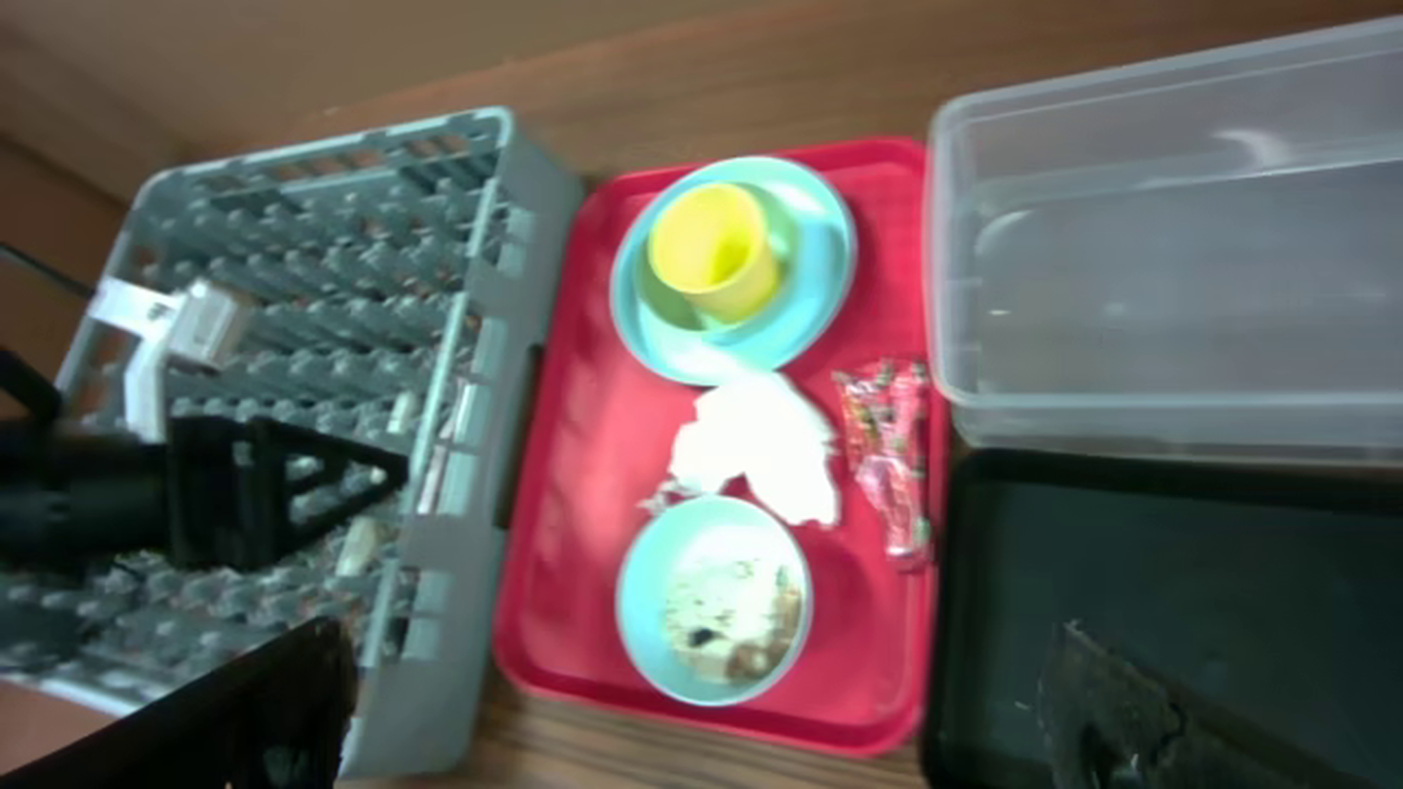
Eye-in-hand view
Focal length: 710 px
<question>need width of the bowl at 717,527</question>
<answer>That'd be about 123 millimeters.</answer>
